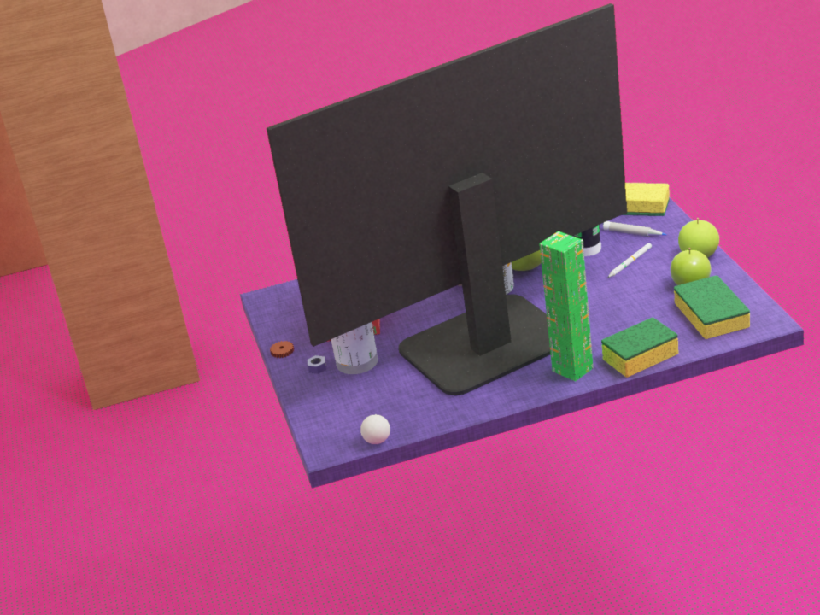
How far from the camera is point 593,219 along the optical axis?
2165 mm

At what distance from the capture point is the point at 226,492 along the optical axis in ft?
10.56

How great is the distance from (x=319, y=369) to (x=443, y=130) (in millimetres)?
422

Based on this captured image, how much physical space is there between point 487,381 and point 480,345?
0.06m

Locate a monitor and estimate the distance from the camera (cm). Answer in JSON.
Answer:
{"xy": [454, 192], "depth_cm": 199.3}

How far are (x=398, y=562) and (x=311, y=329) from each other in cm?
108.7

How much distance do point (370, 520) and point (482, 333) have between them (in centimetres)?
106.3

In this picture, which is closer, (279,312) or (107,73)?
(279,312)

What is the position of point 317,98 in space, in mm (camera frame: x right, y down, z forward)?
(-311, -701, 4935)

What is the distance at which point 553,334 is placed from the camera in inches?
80.57

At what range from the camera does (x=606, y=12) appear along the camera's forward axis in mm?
2019

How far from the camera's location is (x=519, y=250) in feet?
6.95

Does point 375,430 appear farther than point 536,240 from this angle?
No

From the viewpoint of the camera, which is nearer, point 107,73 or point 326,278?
point 326,278

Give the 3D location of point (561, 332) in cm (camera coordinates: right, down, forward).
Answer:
(20.9, 3.5, 203.1)

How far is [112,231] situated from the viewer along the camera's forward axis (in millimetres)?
3337

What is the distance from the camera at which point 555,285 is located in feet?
6.54

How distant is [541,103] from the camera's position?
2.03 m
